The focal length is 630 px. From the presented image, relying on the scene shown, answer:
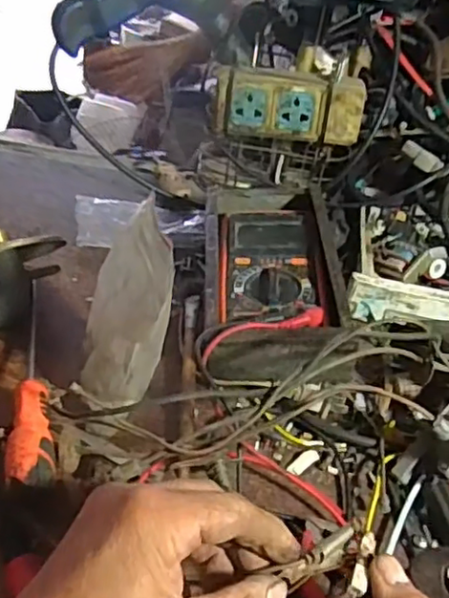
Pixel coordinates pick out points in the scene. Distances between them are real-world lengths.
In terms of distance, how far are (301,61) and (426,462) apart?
1.233 feet

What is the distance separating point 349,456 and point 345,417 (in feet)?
0.121

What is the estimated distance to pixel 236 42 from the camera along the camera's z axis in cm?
61.2

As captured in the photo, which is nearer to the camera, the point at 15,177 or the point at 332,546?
the point at 332,546

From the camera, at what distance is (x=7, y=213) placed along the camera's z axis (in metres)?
0.600

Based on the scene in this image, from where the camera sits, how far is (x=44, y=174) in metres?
0.664

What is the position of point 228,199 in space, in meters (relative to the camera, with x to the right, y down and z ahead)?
(0.004, -0.091, 0.588)

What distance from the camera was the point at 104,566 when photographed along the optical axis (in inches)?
9.22

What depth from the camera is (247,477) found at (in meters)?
0.412

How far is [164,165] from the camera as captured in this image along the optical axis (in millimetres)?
670

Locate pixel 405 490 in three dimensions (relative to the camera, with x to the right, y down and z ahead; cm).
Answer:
(12.3, 13.0, 41.8)

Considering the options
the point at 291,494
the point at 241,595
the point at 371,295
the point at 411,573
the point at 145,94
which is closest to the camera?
the point at 241,595

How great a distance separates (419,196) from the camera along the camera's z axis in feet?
1.929

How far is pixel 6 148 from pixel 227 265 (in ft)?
1.041

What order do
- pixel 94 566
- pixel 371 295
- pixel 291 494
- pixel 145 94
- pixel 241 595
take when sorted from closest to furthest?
pixel 94 566 < pixel 241 595 < pixel 291 494 < pixel 371 295 < pixel 145 94

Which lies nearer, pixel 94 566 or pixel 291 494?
pixel 94 566

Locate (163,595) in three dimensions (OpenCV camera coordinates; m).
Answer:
(-0.024, 0.116, 0.238)

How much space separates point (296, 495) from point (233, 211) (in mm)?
274

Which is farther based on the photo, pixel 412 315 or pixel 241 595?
pixel 412 315

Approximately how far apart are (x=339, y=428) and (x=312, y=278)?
0.405 ft

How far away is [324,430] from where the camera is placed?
0.444 meters

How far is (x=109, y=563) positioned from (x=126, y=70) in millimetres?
2063

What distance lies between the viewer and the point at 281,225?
22.29 inches
